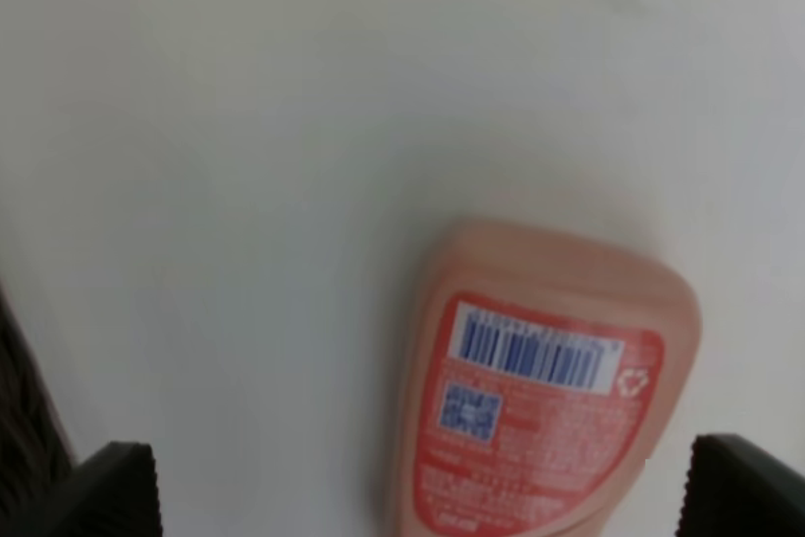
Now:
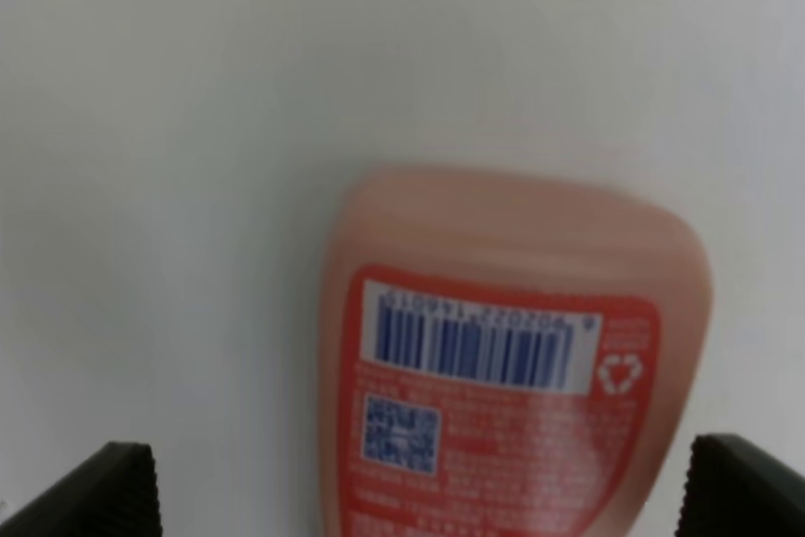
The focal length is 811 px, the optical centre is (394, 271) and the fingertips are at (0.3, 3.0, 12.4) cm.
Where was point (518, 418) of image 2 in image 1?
[557, 407]
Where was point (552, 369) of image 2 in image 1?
[585, 375]
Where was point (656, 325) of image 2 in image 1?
[661, 352]
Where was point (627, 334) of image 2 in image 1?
[640, 356]
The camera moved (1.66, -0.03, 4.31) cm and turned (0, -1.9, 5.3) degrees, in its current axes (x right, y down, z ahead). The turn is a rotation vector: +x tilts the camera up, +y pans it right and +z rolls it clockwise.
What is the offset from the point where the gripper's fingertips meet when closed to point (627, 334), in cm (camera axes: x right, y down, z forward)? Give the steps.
Match in image 1: (640, 356)
Lens distortion: too large to triangulate
Estimated depth ≈ 11.9 cm
Right of the camera = (x − centre x) × depth ÷ focal length = (627 − 394) × 11.9 ÷ 811 = 3.4 cm
Down from the camera = (y − centre y) × depth ÷ focal length = (334 − 271) × 11.9 ÷ 811 = 0.9 cm
Offset = (right, down, depth) − fingertips = (3.4, 0.9, 11.9) − (0.3, 3.0, 12.4) = (3.1, -2.1, -0.5) cm
Between the fingers? no
